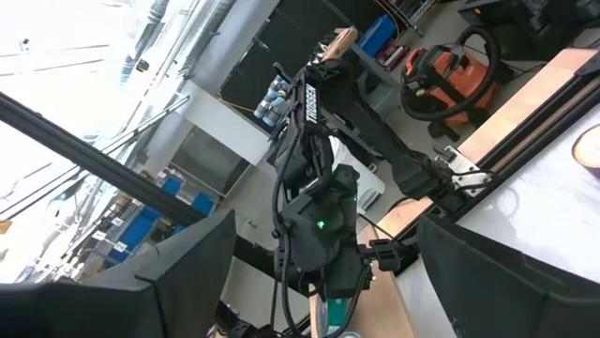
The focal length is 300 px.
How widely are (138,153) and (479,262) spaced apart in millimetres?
5217

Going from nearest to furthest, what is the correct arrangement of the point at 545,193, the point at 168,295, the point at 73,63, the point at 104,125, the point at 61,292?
the point at 61,292, the point at 168,295, the point at 545,193, the point at 73,63, the point at 104,125

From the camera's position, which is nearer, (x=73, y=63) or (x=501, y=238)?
(x=501, y=238)

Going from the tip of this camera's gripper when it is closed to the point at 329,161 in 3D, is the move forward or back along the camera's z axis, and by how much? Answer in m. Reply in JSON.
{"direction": "forward", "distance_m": 0.270}

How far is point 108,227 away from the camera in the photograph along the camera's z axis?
3.304 metres

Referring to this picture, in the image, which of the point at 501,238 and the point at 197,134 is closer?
the point at 501,238

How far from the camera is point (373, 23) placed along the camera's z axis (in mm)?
3950

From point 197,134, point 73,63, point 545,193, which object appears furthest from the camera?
point 197,134

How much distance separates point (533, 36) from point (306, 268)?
7.061 feet

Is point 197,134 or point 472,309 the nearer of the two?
point 472,309

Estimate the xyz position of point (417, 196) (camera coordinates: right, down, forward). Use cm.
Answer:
(23.1, 5.1, 60.2)

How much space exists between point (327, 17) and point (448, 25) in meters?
1.605

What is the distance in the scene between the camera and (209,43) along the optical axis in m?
4.607

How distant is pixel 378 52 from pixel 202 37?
2.550 meters

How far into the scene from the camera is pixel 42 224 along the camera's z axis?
3656 mm

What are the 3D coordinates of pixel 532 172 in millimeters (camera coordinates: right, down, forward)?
(423, 2, 549)

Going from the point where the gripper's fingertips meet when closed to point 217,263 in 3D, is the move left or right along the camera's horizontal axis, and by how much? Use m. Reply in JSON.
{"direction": "left", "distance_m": 0.034}

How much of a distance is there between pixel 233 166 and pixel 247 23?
2172 millimetres

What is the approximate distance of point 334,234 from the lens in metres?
0.342

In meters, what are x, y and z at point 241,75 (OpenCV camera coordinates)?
(-0.925, -1.475, 4.682)

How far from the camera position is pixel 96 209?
13.033ft

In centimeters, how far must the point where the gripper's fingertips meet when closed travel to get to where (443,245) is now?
3.7

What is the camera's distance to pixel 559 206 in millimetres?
477

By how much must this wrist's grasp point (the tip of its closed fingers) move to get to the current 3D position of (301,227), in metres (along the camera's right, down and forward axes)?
(-0.010, 0.043, 0.220)

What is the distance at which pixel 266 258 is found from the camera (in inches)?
26.19

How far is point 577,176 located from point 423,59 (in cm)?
166.6

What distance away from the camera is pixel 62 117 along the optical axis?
11.574ft
